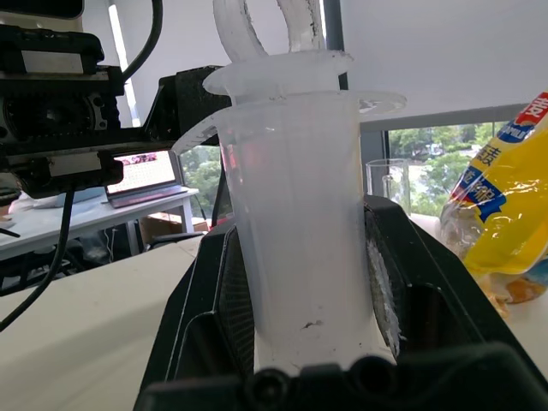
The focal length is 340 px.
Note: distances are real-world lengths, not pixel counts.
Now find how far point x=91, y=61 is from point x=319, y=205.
About 0.118 metres
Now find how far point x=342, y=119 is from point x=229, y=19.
About 0.035 metres
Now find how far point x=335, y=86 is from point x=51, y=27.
About 0.119 metres
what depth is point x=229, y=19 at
About 0.077 metres
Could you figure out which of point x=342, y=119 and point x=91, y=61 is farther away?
Point x=91, y=61
